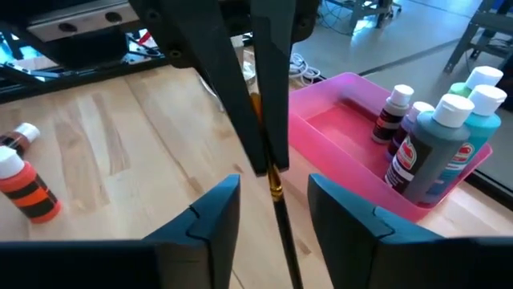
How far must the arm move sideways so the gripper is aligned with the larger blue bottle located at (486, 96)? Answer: I'd say 0.222 meters to the right.
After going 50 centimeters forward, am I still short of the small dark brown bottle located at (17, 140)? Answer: No.
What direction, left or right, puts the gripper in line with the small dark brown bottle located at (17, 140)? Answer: Pretty sure it's left.
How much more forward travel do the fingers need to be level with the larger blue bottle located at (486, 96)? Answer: Estimated 0.164 meters.
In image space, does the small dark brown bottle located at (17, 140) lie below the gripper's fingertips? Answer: No.
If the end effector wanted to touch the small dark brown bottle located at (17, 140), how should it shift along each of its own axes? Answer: Move 0.356 meters to the left, 0.073 meters down and 0.254 meters forward.
